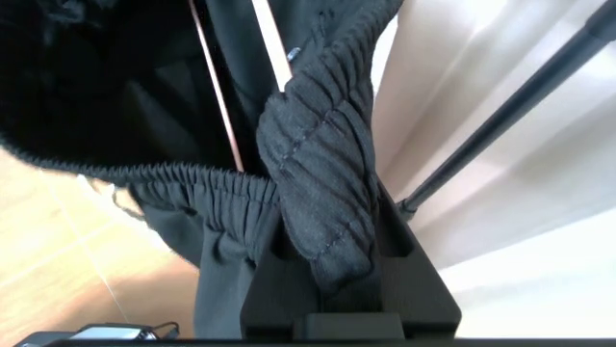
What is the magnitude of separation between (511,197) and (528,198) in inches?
1.30

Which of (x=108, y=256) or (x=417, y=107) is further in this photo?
(x=108, y=256)

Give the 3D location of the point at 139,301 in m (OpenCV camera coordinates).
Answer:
(-0.602, 0.459, 1.102)

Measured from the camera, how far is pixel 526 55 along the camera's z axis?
44.4 centimetres

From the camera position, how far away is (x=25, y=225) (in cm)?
115.2

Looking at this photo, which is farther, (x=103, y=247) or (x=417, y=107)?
(x=103, y=247)

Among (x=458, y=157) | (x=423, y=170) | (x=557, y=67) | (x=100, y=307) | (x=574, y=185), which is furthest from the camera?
(x=100, y=307)

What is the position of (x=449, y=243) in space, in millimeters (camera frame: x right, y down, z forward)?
(404, 195, 863)

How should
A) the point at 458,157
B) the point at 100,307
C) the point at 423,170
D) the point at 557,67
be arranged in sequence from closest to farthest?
the point at 557,67 < the point at 458,157 < the point at 423,170 < the point at 100,307

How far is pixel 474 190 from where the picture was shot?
67.6 centimetres

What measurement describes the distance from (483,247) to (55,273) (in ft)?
4.590

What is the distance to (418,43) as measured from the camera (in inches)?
23.01

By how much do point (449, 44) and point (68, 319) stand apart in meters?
1.374

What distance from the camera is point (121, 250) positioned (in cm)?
117.4

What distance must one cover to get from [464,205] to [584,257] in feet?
0.760

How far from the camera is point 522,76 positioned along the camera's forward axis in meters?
0.466

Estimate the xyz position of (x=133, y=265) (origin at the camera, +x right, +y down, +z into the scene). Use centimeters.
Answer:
(-65.2, 34.6, 115.6)

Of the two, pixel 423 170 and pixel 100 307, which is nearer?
pixel 423 170

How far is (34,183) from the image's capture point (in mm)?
1230

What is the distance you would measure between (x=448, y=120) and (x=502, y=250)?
35.3 cm

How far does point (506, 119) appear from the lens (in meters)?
0.280

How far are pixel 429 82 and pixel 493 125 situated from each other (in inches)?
13.23

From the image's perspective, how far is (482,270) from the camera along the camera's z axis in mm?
826
